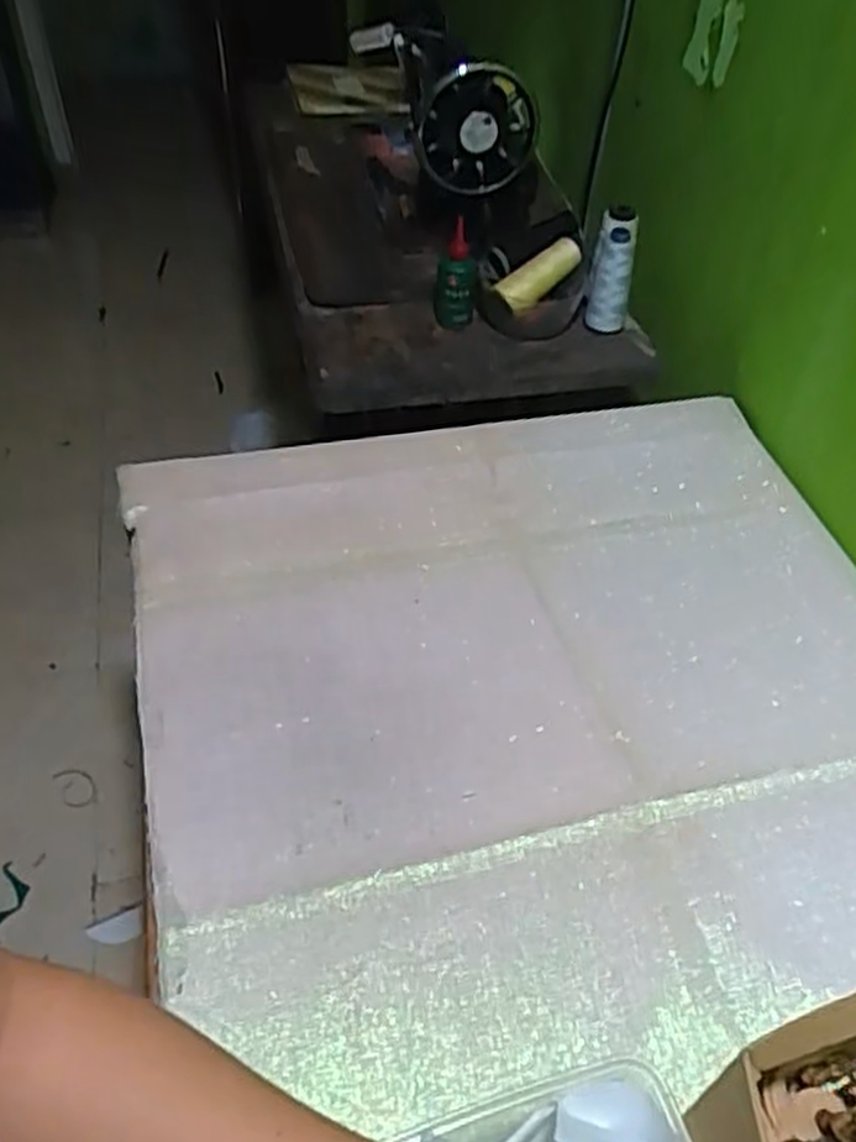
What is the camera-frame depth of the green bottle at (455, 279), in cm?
99.3
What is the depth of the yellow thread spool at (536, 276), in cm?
99.6
